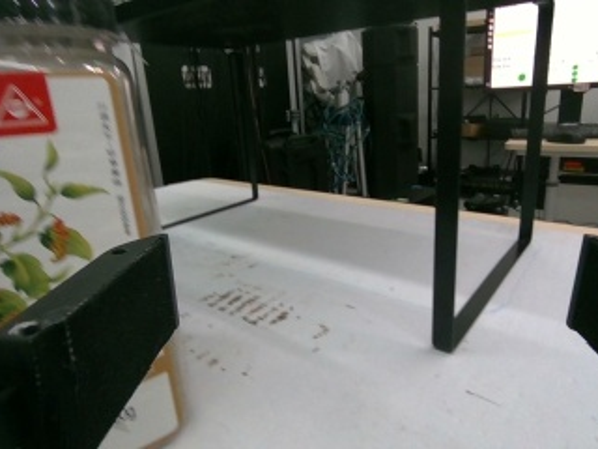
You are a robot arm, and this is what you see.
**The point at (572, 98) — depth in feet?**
4.5

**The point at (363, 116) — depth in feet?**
8.3

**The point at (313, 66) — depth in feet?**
8.8

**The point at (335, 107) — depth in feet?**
8.6

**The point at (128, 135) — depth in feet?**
0.5

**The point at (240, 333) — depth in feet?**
0.8

